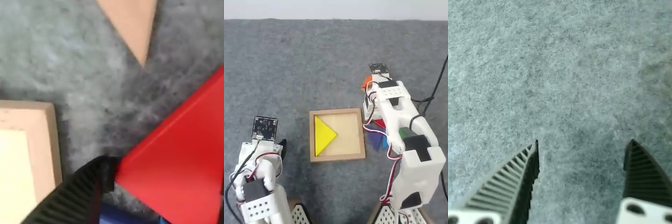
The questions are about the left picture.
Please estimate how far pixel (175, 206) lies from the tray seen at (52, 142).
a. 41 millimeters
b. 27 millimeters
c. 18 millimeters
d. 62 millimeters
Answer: d. 62 millimeters
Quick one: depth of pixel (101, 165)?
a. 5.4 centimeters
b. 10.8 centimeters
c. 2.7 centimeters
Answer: b. 10.8 centimeters
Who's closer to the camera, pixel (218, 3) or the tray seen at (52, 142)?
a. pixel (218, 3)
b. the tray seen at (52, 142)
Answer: a. pixel (218, 3)
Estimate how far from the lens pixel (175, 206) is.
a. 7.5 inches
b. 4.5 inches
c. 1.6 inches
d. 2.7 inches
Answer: b. 4.5 inches
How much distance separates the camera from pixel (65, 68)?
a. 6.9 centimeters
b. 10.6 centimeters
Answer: b. 10.6 centimeters
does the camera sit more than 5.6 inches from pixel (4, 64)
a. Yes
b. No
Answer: b. No
